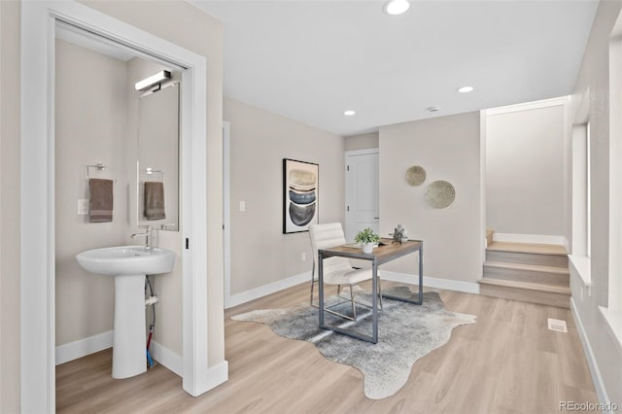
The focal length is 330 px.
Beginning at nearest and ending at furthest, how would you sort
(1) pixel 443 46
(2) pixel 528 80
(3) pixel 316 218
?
(1) pixel 443 46 < (2) pixel 528 80 < (3) pixel 316 218

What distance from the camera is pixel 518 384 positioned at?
215 cm

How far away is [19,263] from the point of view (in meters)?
1.30

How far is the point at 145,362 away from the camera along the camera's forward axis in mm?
2320

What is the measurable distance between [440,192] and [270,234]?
2.42 m

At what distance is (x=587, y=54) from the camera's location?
2.44m

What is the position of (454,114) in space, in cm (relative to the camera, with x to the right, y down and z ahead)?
(193, -125, 438)

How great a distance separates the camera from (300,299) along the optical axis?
3963mm

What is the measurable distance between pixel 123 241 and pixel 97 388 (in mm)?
1155

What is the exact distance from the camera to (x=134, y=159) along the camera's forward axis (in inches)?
110

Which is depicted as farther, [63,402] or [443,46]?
[443,46]

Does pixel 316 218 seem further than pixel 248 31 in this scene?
Yes

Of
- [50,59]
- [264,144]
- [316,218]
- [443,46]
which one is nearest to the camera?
[50,59]

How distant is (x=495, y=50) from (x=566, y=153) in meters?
2.96

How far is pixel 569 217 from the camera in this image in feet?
13.1

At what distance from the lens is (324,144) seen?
208 inches

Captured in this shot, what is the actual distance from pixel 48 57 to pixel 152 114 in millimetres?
1286

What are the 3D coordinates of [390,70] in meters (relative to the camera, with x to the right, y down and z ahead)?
(0.70, -1.21, 2.89)

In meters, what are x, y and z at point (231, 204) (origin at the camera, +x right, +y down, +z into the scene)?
(-0.91, -0.03, 3.75)

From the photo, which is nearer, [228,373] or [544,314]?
[228,373]

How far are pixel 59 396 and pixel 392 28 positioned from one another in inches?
126

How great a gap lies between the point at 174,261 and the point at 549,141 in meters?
5.79

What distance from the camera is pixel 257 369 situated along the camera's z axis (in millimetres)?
2350
